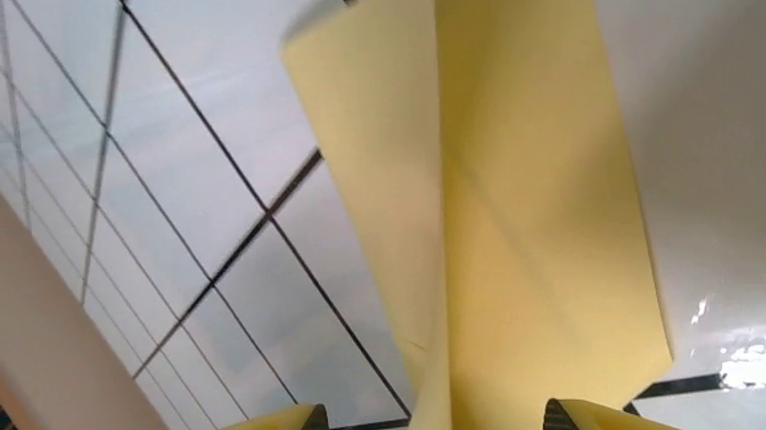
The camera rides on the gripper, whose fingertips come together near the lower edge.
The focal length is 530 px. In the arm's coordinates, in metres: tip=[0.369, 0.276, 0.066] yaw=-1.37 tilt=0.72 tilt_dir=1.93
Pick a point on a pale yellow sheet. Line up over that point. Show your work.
Pale yellow sheet: pixel (550, 299)
Spot straight below the gripper: (574, 288)
Offset right in the image: about -0.005 m
Offset up in the image: about -0.006 m
Image right, in the arm's axes = (cos(yaw), sin(yaw)) = (cos(-1.37), sin(-1.37)) = (0.199, -0.980)
Image up, in the arm's axes = (-sin(yaw), cos(yaw)) = (0.980, 0.199)
Move = offset right * image right + offset up * image up = -0.005 * (0.199, -0.980) + (-0.006) * (0.980, 0.199) = (-0.007, 0.004) m
Goal = tip + move = (0.369, 0.276) + (-0.007, 0.004) = (0.362, 0.280) m
Distance to move = sqrt((-0.007)^2 + 0.004^2) = 0.008 m
Lined up before the move (within 0.02 m)? 0.008 < 0.02, so yes
